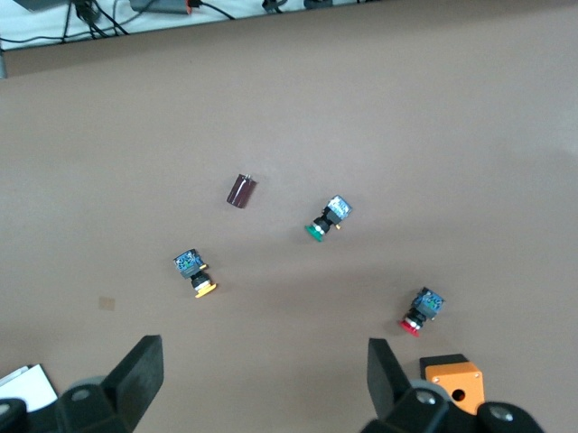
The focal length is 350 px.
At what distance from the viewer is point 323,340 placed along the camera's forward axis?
2.016ft

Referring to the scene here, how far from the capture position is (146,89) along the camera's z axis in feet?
1.95

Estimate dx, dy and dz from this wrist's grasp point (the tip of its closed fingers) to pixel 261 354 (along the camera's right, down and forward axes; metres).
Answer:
(-0.042, 0.183, 0.457)

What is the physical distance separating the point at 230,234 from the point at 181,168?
14.2cm

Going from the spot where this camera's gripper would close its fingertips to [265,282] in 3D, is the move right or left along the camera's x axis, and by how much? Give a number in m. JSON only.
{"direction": "left", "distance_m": 0.033}

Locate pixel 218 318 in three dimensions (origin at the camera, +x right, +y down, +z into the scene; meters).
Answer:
(-0.130, 0.180, 0.620)

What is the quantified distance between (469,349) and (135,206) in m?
0.64

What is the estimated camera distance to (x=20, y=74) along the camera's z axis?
0.60 meters

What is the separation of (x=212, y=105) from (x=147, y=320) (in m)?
0.40

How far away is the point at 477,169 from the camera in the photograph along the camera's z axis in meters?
0.58

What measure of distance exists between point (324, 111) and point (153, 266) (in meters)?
0.40

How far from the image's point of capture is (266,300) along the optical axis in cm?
61.4

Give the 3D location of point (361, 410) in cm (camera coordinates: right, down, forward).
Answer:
(12.6, 34.6, 62.0)

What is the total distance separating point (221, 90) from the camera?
0.59 m

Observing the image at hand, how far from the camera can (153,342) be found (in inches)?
5.51

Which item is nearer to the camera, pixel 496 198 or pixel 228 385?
pixel 496 198

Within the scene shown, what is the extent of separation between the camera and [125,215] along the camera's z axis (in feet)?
2.01

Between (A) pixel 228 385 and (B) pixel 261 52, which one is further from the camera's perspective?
(A) pixel 228 385

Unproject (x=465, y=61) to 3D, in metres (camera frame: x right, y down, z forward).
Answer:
(0.287, -0.257, 0.570)

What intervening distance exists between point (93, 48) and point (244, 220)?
0.39m

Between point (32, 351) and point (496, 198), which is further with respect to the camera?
point (32, 351)

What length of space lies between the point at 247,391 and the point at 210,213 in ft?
1.07

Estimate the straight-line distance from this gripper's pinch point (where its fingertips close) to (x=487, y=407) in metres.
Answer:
0.09

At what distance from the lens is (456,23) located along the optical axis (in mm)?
566

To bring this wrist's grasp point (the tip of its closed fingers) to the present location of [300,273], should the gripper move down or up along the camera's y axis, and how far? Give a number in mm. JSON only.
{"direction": "down", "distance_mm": 37}
